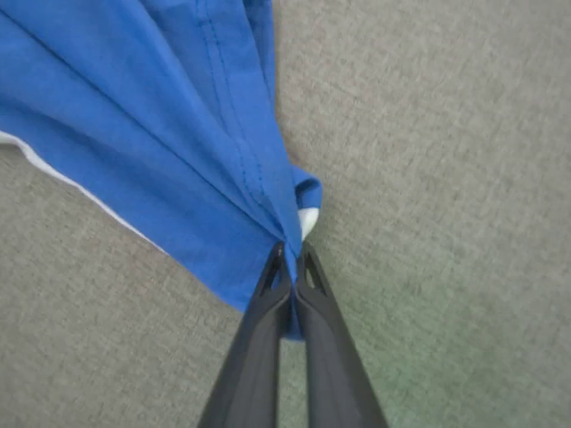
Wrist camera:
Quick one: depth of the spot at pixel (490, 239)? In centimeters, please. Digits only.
11.0

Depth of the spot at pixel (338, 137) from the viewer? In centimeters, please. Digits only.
11.8

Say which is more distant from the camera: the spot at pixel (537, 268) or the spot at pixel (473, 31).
spot at pixel (473, 31)

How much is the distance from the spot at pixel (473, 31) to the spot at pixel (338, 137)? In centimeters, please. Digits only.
8.5

